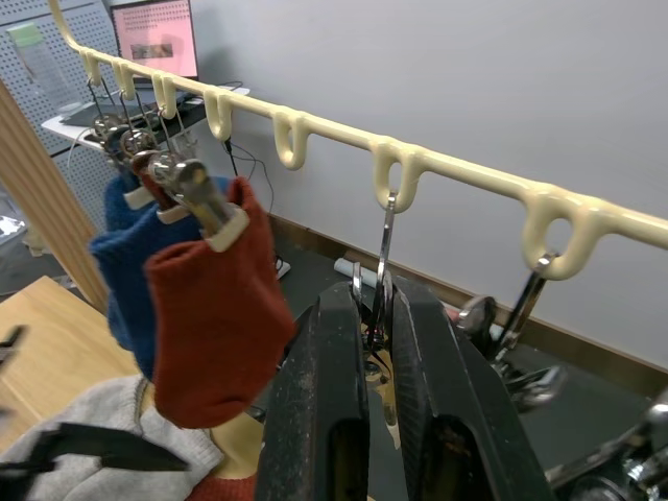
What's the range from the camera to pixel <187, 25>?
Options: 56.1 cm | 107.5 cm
107.5 cm
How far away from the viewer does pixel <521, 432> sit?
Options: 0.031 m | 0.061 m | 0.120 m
0.061 m
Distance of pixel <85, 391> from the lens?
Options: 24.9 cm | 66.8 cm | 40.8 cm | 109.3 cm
40.8 cm
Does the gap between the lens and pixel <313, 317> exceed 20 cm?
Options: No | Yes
No
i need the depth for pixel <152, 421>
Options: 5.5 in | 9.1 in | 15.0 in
15.0 in
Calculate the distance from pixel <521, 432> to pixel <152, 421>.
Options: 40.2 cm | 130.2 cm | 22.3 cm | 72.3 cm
40.2 cm
